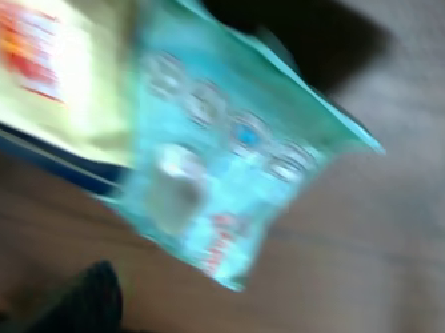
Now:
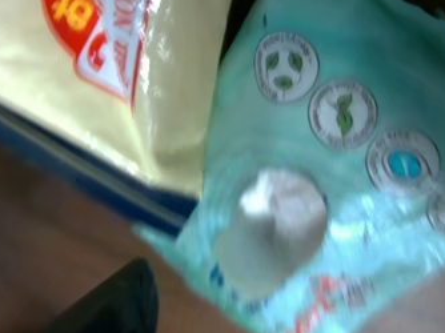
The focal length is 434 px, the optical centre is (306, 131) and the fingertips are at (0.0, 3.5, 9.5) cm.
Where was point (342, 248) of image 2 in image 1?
[222, 194]
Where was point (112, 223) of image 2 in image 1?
[77, 193]
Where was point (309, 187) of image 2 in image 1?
[193, 155]
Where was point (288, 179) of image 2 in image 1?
[181, 150]
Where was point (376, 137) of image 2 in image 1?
[227, 118]
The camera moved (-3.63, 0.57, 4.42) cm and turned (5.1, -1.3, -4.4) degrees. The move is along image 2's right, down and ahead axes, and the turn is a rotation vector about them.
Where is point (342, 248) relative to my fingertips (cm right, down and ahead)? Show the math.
In image 1: (222, 194)
Lens distortion: small
Corrected for the turn = (222, 194) rotated by (-5.1, 1.3, 4.4) degrees = (225, 227)
Parallax in x = 225 − 342 = -117 px
Pixels from centre = 225 − 306 = -81 px
Depth = (focal length × move right − pixels from centre × move ahead) / parallax = (434 × (-3.63) − (-81) × 4.42) / (-117) = (-1575.42 − (-358.02)) / (-117) = -1217.4 / (-117) = 10.4 cm
Right of the camera = (x − centre x) × depth / focal length = (342 − 306) × 10.4 / 434 = 0.9 cm
Down from the camera = (y − centre y) × depth / focal length = (248 − 131) × 10.4 / 434 = 2.8 cm
From the fingertips = (right, down, depth) − fingertips = (0.9, 2.8, 10.4) − (0.0, 3.5, 9.5) = (0.9, -0.7, 0.9) cm
Would closing now pinch that exact spot? maybe
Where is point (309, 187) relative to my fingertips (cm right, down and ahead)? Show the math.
In image 1: (193, 155)
Lens distortion: small
Corrected for the turn = (193, 155) rotated by (-5.1, 1.3, 4.4) degrees = (200, 185)
Parallax in x = 200 − 309 = -109 px
Pixels from centre = 200 − 306 = -106 px
Depth = (focal length × move right − pixels from centre × move ahead) / parallax = (434 × (-3.63) − (-106) × 4.42) / (-109) = (-1575.42 − (-468.52)) / (-109) = -1106.9 / (-109) = 10.2 cm
Right of the camera = (x − centre x) × depth / focal length = (309 − 306) × 10.2 / 434 = 0.1 cm
Down from the camera = (y − centre y) × depth / focal length = (187 − 131) × 10.2 / 434 = 1.3 cm
From the fingertips = (right, down, depth) − fingertips = (0.1, 1.3, 10.2) − (0.0, 3.5, 9.5) = (0.1, -2.2, 0.7) cm
Would closing now pinch that exact spot? no
